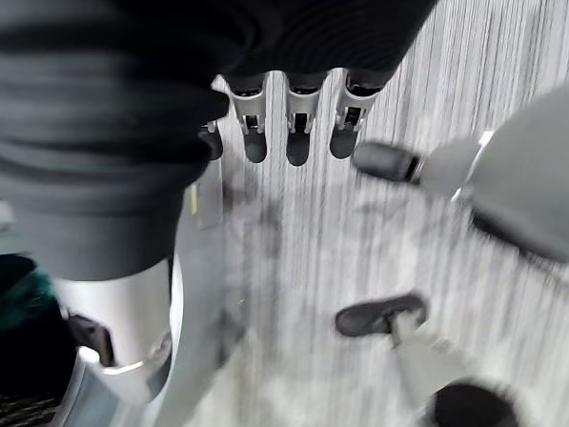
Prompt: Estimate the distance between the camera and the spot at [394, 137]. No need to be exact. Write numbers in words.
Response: Fifty-four centimetres

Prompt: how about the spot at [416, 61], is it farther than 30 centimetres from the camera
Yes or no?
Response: Yes

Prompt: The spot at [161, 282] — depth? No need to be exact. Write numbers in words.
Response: Seven centimetres

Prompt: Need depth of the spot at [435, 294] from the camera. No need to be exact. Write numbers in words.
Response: Fifty-six centimetres

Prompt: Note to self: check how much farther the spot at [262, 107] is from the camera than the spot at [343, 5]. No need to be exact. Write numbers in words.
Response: Ten centimetres

